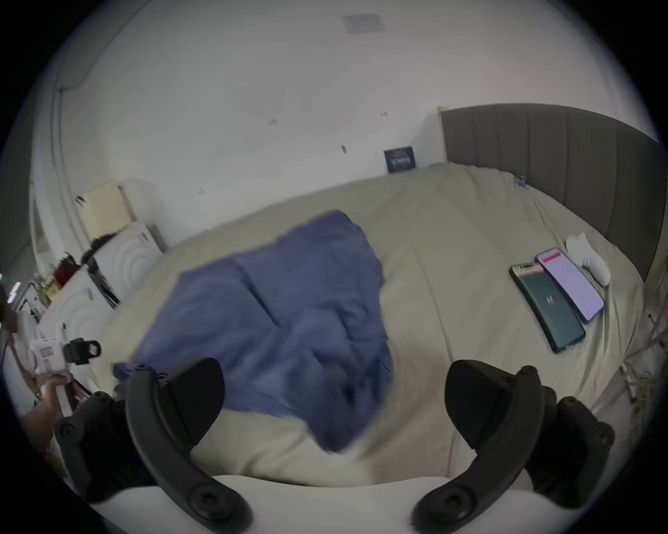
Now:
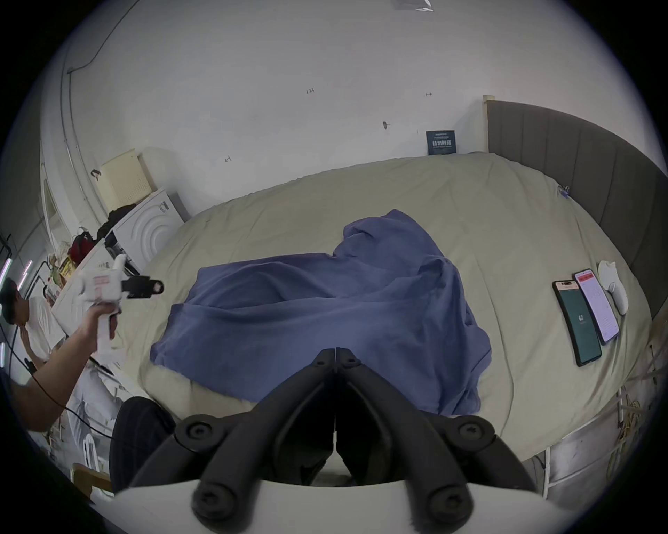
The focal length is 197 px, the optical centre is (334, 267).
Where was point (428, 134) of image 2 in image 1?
[386, 152]
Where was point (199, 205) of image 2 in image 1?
[176, 236]
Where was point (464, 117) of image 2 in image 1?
[420, 132]
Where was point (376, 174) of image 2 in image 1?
[334, 195]
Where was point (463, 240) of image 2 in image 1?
[404, 242]
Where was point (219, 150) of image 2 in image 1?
[192, 182]
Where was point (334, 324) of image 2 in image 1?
[267, 331]
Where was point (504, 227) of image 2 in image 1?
[451, 224]
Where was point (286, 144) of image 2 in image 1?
[253, 174]
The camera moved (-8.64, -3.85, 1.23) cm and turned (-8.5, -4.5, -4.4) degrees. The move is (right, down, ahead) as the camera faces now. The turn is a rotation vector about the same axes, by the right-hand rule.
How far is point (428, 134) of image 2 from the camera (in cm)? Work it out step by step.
Match in image 1: (386, 152)
Lens distortion: too large to triangulate
Depth by eye ≈ 84.6 cm
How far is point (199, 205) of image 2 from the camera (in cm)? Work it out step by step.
Match in image 1: (176, 236)
Lens distortion: too large to triangulate
Depth by eye ≈ 129.9 cm
